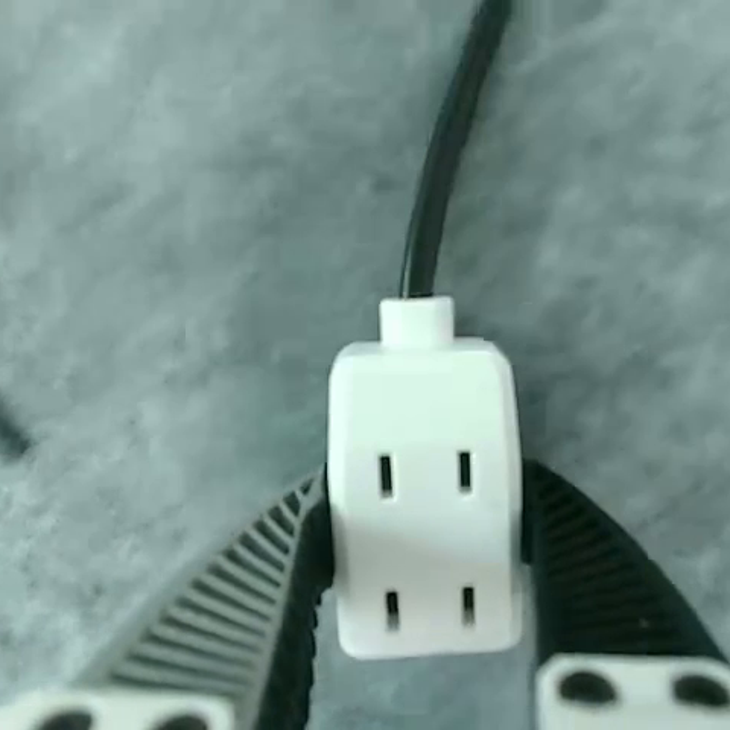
1. Test: the white outlet socket width greater than 6 cm? Answer yes or no.
no
2. How long is the white outlet socket in actual size? Roughly is fine.
5 cm
3. I'd like the distance from the camera to the white outlet socket. Roughly is fine.
10 cm
